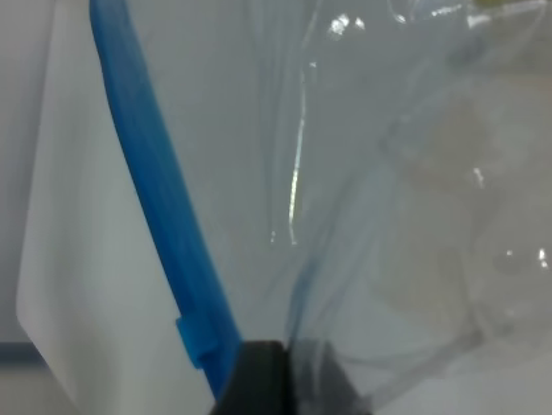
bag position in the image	406,176
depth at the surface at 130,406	21.1 in.
